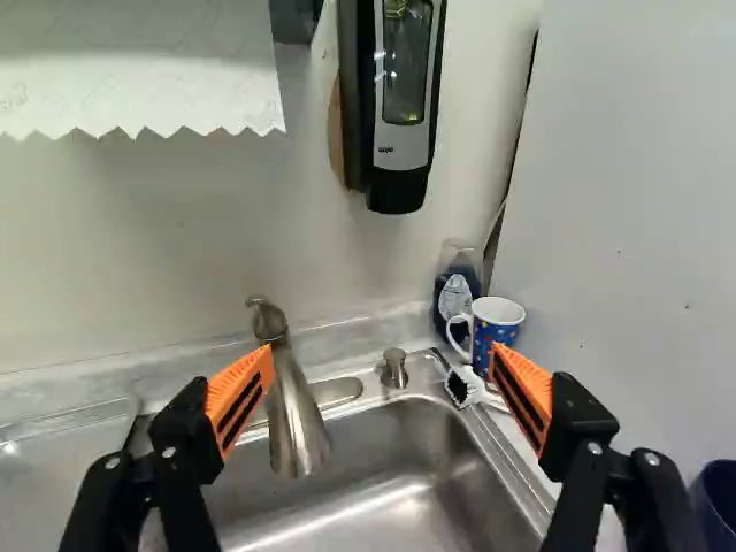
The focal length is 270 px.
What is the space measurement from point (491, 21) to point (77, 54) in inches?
19.11

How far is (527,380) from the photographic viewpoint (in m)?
0.138

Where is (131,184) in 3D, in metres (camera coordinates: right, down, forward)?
(-0.327, -0.136, 0.359)

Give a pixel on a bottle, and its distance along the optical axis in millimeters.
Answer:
(457, 293), 520 millimeters

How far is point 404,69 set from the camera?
317 millimetres

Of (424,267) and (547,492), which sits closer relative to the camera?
(547,492)

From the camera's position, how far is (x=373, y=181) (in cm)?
36.8

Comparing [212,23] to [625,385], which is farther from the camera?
[625,385]

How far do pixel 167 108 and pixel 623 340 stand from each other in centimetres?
51.3

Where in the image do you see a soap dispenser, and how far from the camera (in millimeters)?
(404, 104), 334 millimeters

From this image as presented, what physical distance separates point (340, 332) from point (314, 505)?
31.2 centimetres

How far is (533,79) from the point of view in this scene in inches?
15.71

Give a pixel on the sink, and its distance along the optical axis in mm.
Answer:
(403, 495), 521 mm

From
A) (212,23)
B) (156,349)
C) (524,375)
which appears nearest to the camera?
(524,375)

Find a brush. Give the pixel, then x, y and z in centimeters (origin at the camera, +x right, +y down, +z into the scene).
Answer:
(464, 389), at (14.1, 16.9, 45.3)

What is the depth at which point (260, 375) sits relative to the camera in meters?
0.165

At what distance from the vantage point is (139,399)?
46.5 centimetres

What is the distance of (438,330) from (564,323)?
243 millimetres

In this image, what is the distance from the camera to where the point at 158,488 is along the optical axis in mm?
91

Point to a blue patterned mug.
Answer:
(495, 336)

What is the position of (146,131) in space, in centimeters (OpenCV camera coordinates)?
(-29.1, -19.5, 33.9)

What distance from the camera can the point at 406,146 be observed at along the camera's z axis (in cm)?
35.8

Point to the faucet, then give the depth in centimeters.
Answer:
(294, 420), 23.9 centimeters
